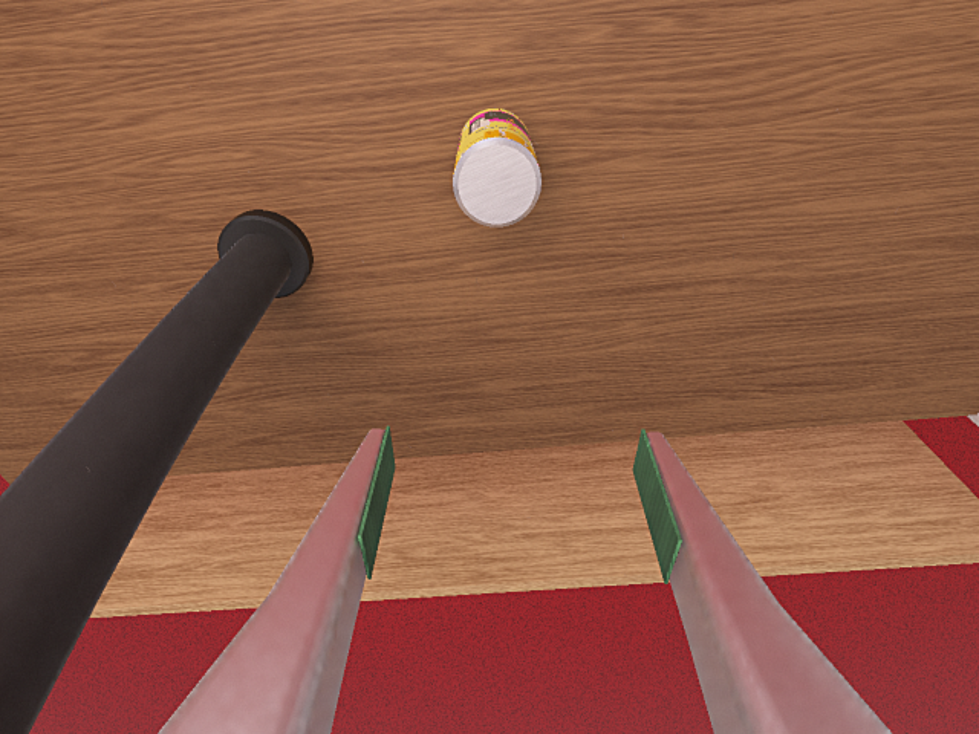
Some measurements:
the can at pixel 496,168 fingertip range - 29.9 cm
pixel 392,124 lateral position vs fingertips - Left 10.0 cm
pixel 392,124 forward separation from the jaw tips along the gripper's pointing direction - 41.8 cm
pixel 395,45 approach depth from the jaw tips - 41.8 cm
pixel 459,233 left or right of hand - Left
